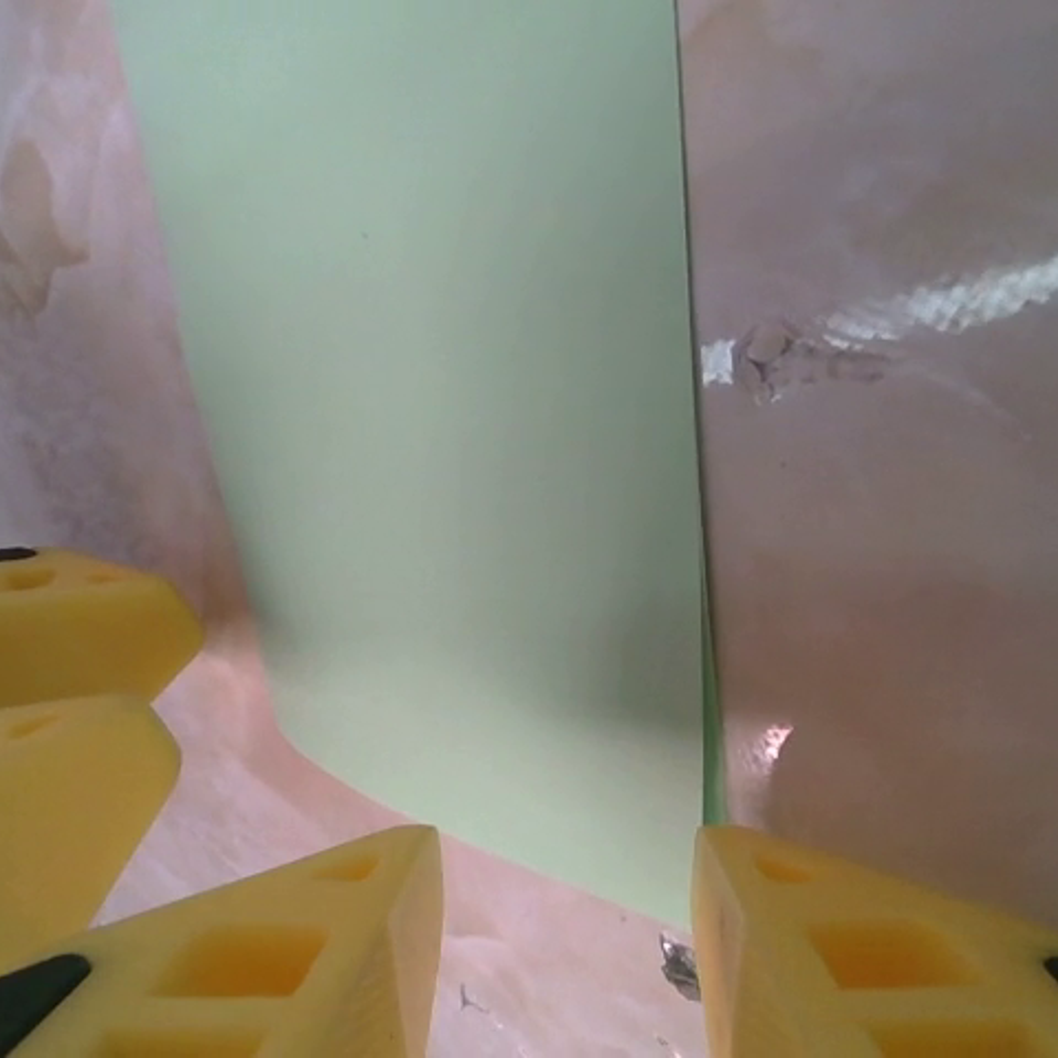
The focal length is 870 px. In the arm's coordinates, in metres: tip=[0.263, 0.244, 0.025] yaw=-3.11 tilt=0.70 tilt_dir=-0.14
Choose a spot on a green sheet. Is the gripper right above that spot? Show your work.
Green sheet: at (419, 197)
Spot straight below the gripper: (653, 796)
Error right in the image ≈ -0.033 m
Error up in the image ≈ 0.068 m
Image right, in the arm's axes = (cos(yaw), sin(yaw)) = (cos(-3.11), sin(-3.11)) = (-1.000, -0.032)
Image up, in the arm's axes = (-sin(yaw), cos(yaw)) = (0.032, -1.000)
Move = error right * image right + error up * image up = -0.033 * (-1.000, -0.032) + 0.068 * (0.032, -1.000) = (0.035, -0.067) m
Target = tip + move = (0.263, 0.244) + (0.035, -0.067) = (0.298, 0.177) m
Distance to move = sqrt(0.035^2 + (-0.067)^2) = 0.076 m
Lined up (within 0.02 m)? 0.076 >= 0.02, so no
